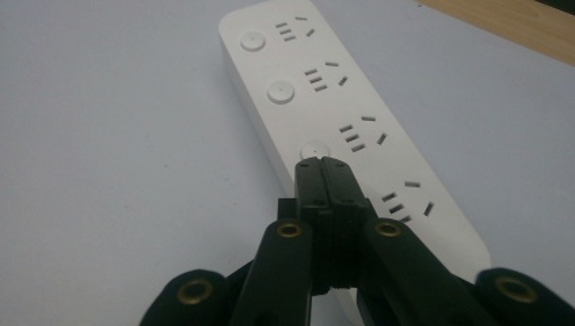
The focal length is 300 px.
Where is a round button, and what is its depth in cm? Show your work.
Pixel: (280, 90)
Edges: (267, 92), (293, 92)
Size in the image = 293 - 267 = 26 px
Actual size ≈ 1.4 cm
Depth = focal length * actual size / size in the image = 300 * 1.4 / 26 = 16.2 cm
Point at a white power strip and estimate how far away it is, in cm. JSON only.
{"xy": [320, 113], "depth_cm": 15.9}
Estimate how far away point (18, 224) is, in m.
0.161
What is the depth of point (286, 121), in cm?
15.7
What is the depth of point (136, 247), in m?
0.158
